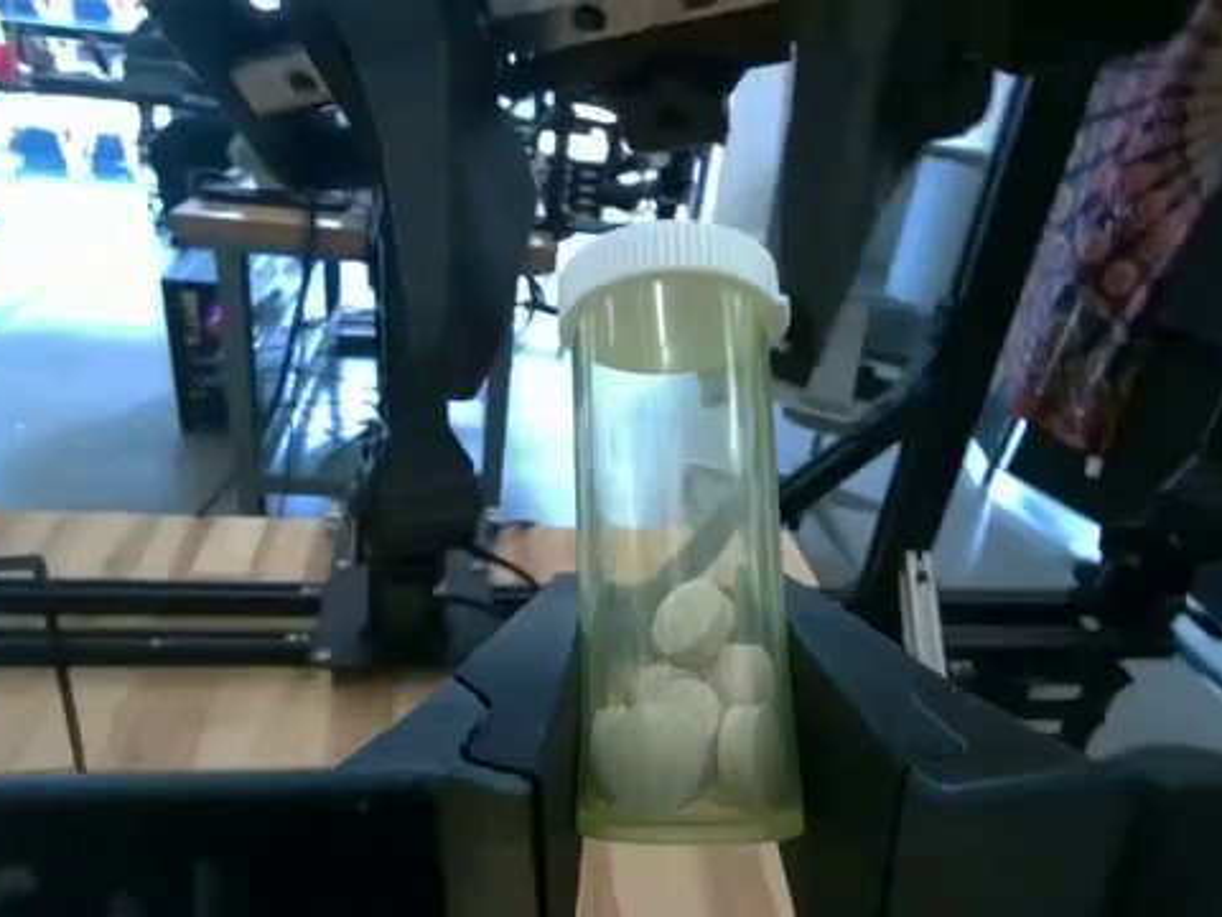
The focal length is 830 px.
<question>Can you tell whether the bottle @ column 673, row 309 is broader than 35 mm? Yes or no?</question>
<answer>No.</answer>
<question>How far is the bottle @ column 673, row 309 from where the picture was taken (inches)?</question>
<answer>3.5 in.</answer>
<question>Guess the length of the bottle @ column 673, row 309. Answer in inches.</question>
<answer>2.5 in.</answer>
